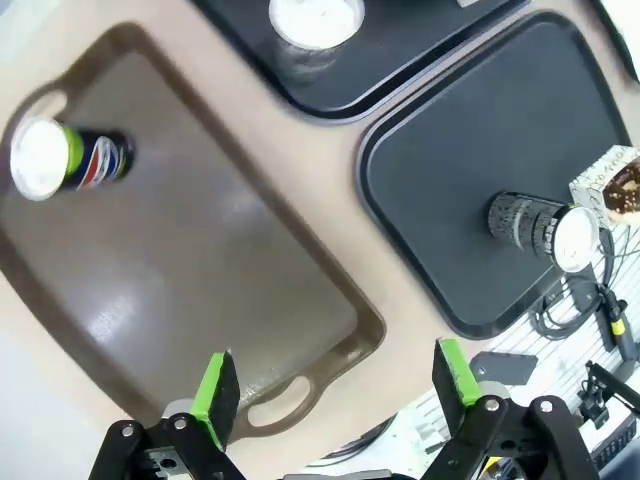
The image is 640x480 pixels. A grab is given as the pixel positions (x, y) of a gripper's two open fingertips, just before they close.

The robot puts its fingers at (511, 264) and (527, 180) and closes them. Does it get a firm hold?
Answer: No

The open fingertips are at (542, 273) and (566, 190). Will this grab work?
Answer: Yes

